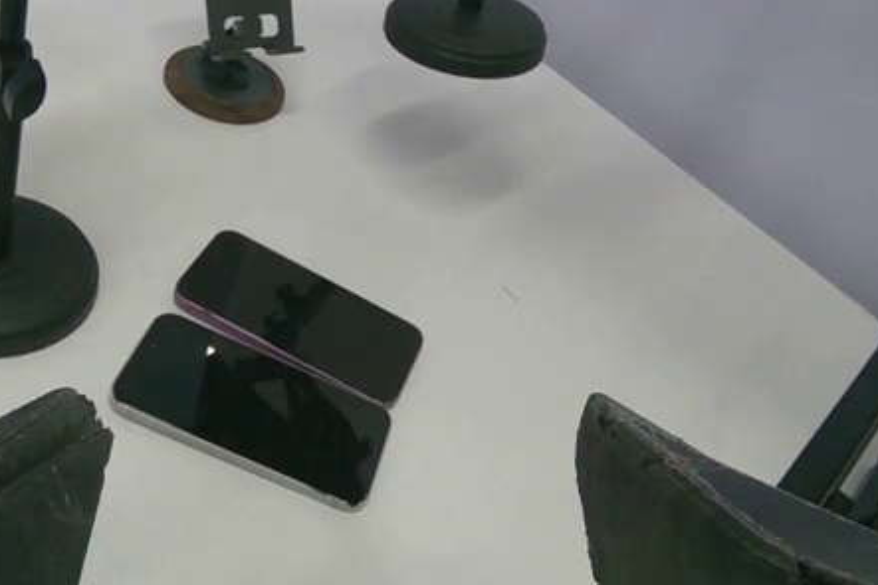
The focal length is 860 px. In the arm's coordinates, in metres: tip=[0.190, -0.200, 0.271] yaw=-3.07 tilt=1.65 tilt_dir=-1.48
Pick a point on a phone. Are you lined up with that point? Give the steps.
Phone: at (213, 393)
Where the gripper would land if lowered vertically: below the image
Error right in the image ~ -0.003 m
Error up in the image ~ 0.196 m
Image right, in the arm's axes = (cos(yaw), sin(yaw)) = (cos(-3.07), sin(-3.07)) = (-0.997, -0.072)
Image up, in the arm's axes = (-sin(yaw), cos(yaw)) = (0.072, -0.997)
Move = error right * image right + error up * image up = -0.003 * (-0.997, -0.072) + 0.196 * (0.072, -0.997) = (0.017, -0.195) m
New position = tip + move = (0.190, -0.200) + (0.017, -0.195) = (0.207, -0.395) m
Length of the move = sqrt(0.017**2 + (-0.195)**2) = 0.196 m
Lined up (within 0.02 m)? 0.196 >= 0.02, so no
